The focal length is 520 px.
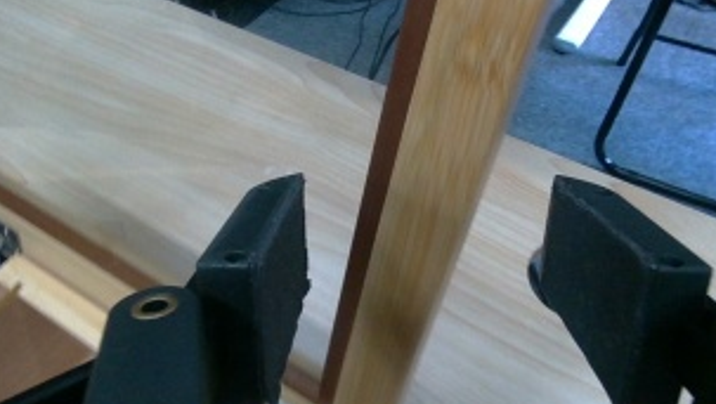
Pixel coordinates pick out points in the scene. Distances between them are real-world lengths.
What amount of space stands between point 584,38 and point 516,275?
129.3cm

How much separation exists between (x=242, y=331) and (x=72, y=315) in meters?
0.151

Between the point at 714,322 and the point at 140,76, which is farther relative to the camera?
the point at 140,76

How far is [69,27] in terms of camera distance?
16.81 inches

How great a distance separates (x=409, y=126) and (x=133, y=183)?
262 millimetres

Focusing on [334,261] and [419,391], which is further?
[334,261]

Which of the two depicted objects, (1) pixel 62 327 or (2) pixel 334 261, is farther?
(2) pixel 334 261

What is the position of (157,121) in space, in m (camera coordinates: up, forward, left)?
(0.056, 0.358, 0.138)

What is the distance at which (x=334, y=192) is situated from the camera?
1.044 ft

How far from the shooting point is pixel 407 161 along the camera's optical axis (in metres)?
0.114

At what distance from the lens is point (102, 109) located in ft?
1.200

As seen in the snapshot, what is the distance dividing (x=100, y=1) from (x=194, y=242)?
0.923 feet

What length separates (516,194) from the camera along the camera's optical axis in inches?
12.39

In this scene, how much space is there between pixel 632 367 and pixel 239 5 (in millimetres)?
1564

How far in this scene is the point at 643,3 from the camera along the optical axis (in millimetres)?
1466

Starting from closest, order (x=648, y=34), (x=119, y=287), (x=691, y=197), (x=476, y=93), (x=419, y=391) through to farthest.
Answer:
(x=476, y=93), (x=119, y=287), (x=419, y=391), (x=648, y=34), (x=691, y=197)

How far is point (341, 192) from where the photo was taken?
0.318 meters

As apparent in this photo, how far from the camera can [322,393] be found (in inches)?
6.05

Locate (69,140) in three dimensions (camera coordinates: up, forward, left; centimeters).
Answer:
(4.1, 34.8, 19.3)

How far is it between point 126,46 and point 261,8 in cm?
115.4

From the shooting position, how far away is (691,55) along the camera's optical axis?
131.7 cm

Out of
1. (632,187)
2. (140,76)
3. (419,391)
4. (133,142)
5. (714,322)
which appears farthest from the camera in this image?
(140,76)

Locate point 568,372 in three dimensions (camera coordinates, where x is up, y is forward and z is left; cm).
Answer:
(-8.3, 24.8, -10.3)
